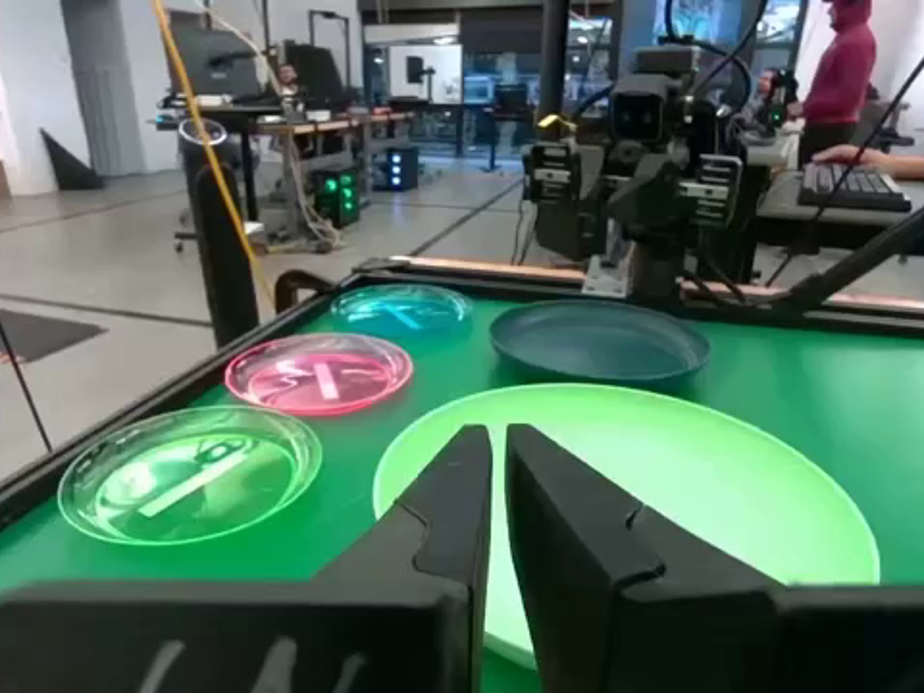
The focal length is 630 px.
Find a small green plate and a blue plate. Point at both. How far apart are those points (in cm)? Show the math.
Small green plate: at (199, 470), depth ~ 40.9 cm
Blue plate: at (607, 343), depth ~ 60.0 cm
Difference across the image ~ 33.1 cm
Depth difference = 60.0 - 40.9 = 19.1 cm
Distance = sqrt(difference across the image**2 + depth difference**2) = sqrt(33.1**2 + 19.1**2) = 38.2 cm
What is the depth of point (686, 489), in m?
0.373
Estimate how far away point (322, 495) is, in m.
0.388
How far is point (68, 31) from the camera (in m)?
5.535
